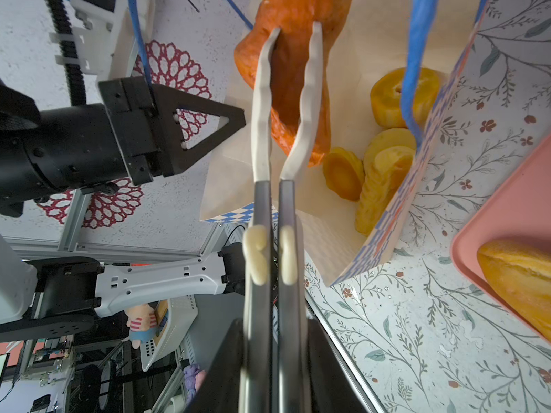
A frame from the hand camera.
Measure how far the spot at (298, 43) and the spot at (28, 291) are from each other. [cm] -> 39.2cm
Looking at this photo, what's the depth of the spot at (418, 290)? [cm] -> 34.0cm
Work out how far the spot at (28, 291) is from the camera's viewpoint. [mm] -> 281mm
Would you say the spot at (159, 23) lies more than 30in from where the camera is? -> no
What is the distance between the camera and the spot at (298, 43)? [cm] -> 13.3cm
